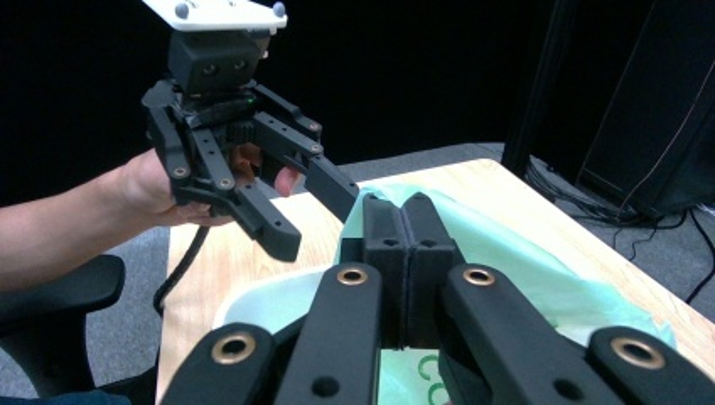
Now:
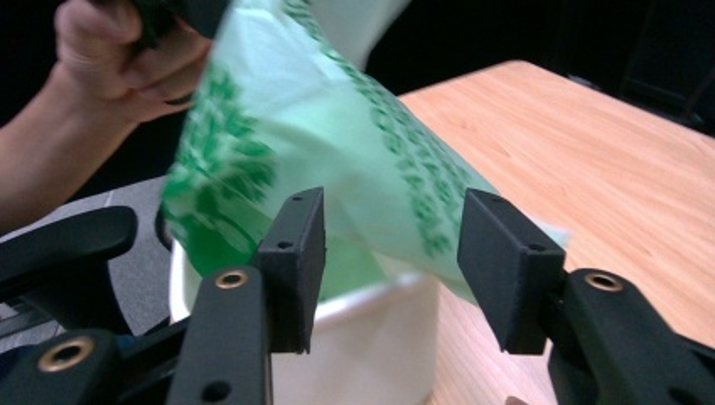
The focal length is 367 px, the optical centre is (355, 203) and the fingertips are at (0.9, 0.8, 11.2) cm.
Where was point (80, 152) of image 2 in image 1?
[104, 241]
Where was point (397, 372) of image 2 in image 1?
out of view
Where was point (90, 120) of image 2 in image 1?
[124, 222]
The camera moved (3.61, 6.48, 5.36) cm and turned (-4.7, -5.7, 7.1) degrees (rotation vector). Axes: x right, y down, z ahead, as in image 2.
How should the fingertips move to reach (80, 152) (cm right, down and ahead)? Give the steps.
In image 1: (104, 241)
Lens distortion: small
Corrected for the turn = (104, 241) rotated by (4.7, 5.7, -7.1) degrees = (160, 236)
Parallax in y = 236 - 152 = 84 px
Pixels from centre = 236 - 203 = 33 px
Depth = (focal length * move down - pixels from centre * move ahead) / parallax = (367 * 6.48 - 33 * 5.36) / 84 = (2378.16 - 176.88) / 84 = 2201.28 / 84 = 26.2 cm
Right of the camera ~ -19.9 cm
Down from the camera ~ -3.7 cm
From the fingertips = (right, down, depth) - fingertips = (-19.9, -3.7, 26.2) - (0.9, 0.8, 11.2) = (-20.8, -4.5, 15.0) cm
If I closed now, would that point be between the fingertips? no
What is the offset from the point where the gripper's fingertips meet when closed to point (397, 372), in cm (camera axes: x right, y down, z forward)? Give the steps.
In image 1: out of view, so can't triangulate
Depth ~ 21.5 cm
Right of the camera = (x - centre x) * depth / focal length = (397 - 355) * 21.5 / 367 = 2.5 cm
Down from the camera = (y - centre y) * depth / focal length = (372 - 203) * 21.5 / 367 = 9.9 cm
From the fingertips = (right, down, depth) - fingertips = (2.5, 9.9, 21.5) - (0.9, 0.8, 11.2) = (1.6, 9.1, 10.3) cm
If I closed now, would that point be between the fingertips? no
